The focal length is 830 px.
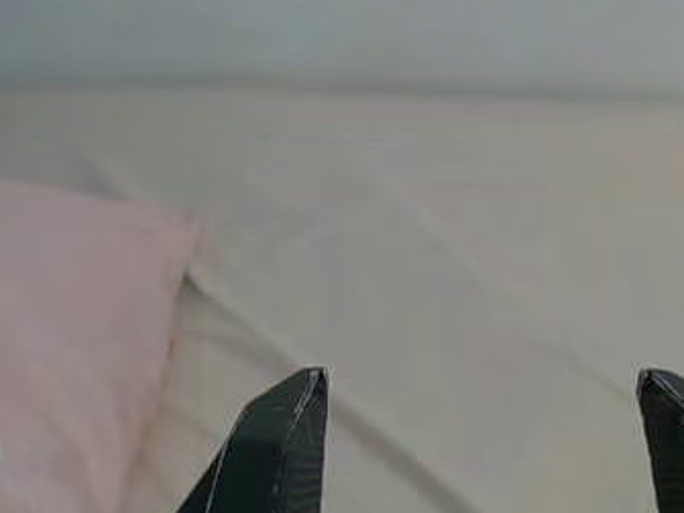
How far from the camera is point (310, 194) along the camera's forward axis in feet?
2.512

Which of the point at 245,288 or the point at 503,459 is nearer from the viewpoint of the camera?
the point at 503,459

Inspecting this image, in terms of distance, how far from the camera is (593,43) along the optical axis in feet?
2.937

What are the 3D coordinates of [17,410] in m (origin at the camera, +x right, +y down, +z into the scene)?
(-0.166, 0.080, 0.437)

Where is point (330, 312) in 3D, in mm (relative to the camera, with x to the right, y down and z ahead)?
(-7, 42, 623)

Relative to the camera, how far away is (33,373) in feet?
1.504

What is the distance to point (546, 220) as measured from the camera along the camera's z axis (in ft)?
2.443

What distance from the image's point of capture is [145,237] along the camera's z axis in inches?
24.58

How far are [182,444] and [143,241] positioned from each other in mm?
165

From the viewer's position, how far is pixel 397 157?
32.15 inches

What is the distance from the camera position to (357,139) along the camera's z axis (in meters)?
0.837

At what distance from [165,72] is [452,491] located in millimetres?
604

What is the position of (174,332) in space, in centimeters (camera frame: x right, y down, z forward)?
(-11.9, 5.5, 60.5)

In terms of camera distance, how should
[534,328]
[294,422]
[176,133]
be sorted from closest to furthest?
[294,422] < [534,328] < [176,133]

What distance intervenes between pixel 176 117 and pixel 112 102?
3.07 inches

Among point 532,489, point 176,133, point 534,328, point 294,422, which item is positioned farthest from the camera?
point 176,133

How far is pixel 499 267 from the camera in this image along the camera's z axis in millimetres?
677

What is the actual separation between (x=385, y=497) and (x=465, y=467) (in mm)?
54

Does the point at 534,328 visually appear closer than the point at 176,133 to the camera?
Yes

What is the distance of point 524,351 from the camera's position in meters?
0.590

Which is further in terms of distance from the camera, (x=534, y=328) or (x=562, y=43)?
(x=562, y=43)

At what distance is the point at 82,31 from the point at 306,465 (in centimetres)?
88.1

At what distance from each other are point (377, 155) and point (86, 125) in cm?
29.8
